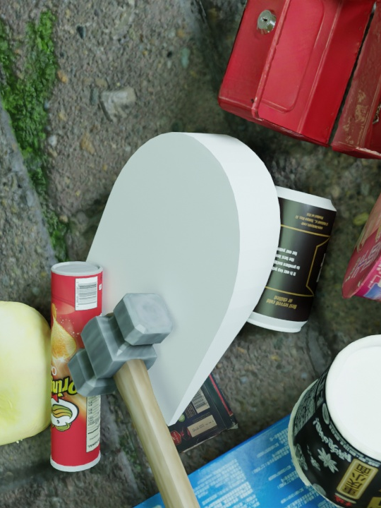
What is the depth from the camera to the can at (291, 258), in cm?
61.9
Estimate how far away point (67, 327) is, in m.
0.65
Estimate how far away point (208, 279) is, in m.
0.61
